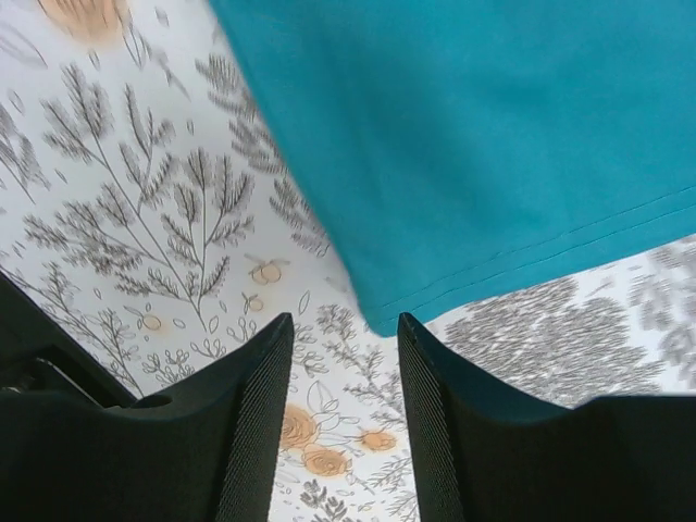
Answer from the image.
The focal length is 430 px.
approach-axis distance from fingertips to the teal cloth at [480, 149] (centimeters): 6
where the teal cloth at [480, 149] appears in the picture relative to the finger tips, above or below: above
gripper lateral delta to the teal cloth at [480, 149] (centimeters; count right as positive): 5
